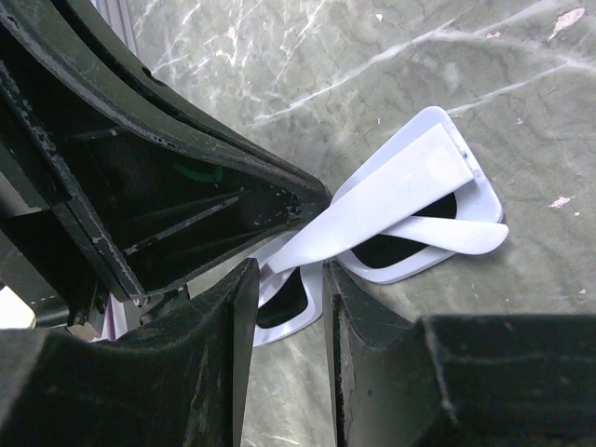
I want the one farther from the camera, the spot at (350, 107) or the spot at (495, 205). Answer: The spot at (350, 107).
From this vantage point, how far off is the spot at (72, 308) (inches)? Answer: 4.4 inches.
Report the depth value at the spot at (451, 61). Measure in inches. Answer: 4.8 inches.
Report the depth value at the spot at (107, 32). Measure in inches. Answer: 4.5 inches.
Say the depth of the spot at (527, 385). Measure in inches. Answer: 1.3 inches.
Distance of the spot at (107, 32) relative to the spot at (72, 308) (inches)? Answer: 3.4 inches.
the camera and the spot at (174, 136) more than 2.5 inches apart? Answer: Yes.
